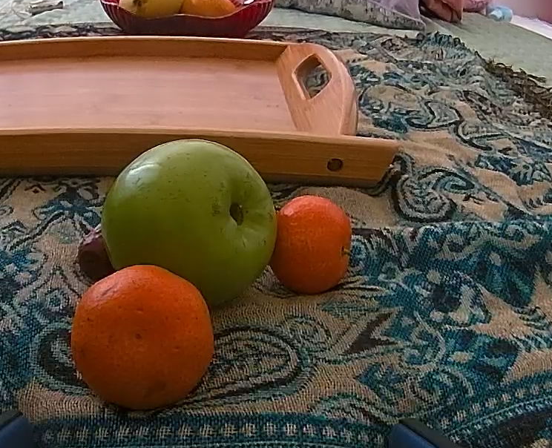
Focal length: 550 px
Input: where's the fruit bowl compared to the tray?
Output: the fruit bowl is behind the tray.
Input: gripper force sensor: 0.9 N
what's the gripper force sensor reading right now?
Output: the gripper force sensor reads 0.9 N.
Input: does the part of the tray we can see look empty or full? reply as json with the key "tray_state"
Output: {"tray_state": "empty"}
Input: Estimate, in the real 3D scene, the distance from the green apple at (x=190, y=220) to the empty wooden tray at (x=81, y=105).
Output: 22.0 centimeters
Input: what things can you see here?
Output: there's a green apple, two orange citrus fruits, a small dark thing partly hidden behind the apple, a wooden tray, a red bowl of fruit and a patterned cloth.
